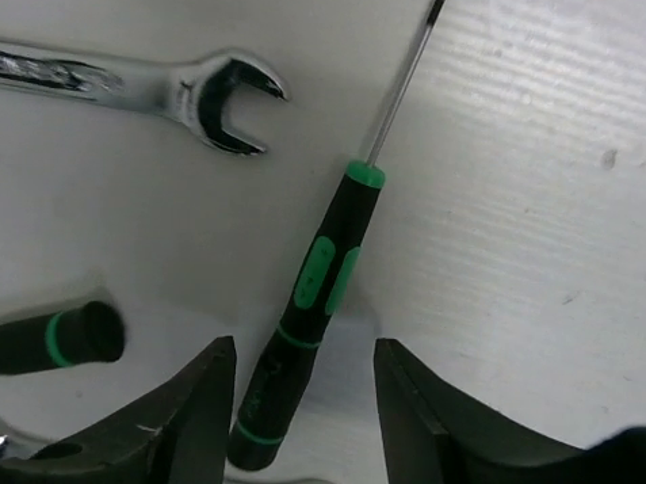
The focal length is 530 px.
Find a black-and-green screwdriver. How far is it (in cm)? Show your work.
Pixel: (283, 369)
Edges: (244, 469), (420, 28)
Apparent size = √((420 − 244)² + (469 − 28)²) = 475 px
Physical size ≈ 13.1 cm
Distance from the camera = focal length × physical size / apparent size = 530 × 13.1 / 475 = 14.6 cm
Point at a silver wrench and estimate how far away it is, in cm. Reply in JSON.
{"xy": [187, 92], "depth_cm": 12.9}
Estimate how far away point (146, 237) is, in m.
0.149
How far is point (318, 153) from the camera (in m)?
0.135
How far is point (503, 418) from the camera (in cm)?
8.8
